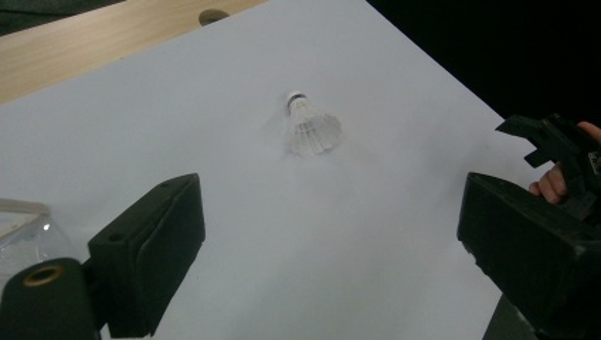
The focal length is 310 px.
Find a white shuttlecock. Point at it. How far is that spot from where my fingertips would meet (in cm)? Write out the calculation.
Where the fingertips would meet: pixel (327, 190), depth ≈ 11.4 cm
White shuttlecock: pixel (316, 132), depth ≈ 38.0 cm
Ahead = object depth - fingertip depth = 38.0 - 11.4 = 26.6 cm
Right of the fingertips ≈ 1.0 cm
Down from the fingertips ≈ -5.4 cm
Total distance = sqrt(ahead^2 + right^2 + down^2) = sqrt(26.6^2 + 1.0^2 + (-5.4)^2) = 27.2 cm
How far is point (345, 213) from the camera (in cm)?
34.7
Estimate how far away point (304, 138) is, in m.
0.374
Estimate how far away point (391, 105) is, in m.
0.443
